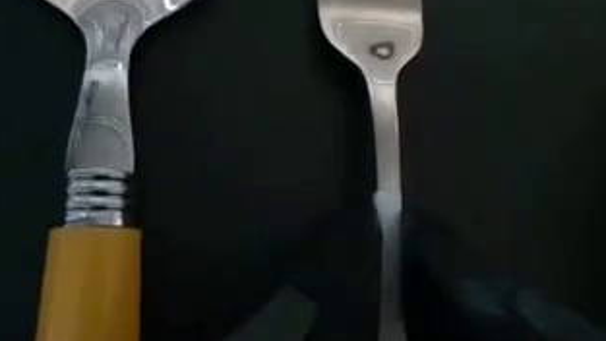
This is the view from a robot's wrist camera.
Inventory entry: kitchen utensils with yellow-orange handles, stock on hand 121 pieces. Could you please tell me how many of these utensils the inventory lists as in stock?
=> 121 pieces
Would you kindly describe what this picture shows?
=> Two metal utensils, one with a yellow-orange handle and the other all silver, are seen side by side against a dark background.
Does point 41,310 lie farther from the camera than the fork at 372,12? Format: JSON
=> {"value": false}
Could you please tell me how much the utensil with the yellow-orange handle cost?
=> I can't tell its price from the photo.
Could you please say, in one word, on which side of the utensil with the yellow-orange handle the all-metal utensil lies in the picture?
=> Right
